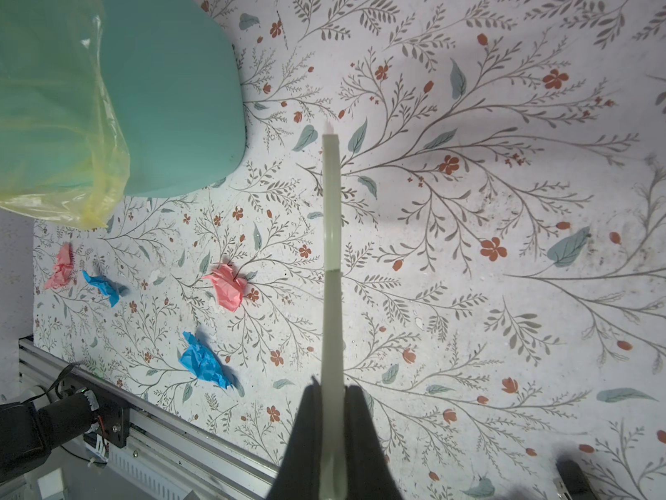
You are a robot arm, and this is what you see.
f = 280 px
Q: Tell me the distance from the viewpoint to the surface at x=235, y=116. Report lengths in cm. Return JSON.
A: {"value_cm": 31}
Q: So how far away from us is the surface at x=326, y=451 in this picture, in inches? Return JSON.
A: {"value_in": 3}
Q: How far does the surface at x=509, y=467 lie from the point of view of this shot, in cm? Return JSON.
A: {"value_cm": 23}
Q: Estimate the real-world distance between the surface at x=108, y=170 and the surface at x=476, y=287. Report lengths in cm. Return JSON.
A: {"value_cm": 31}
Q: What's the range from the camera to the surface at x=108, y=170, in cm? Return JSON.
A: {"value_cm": 22}
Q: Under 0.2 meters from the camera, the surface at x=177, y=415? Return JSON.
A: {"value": false}
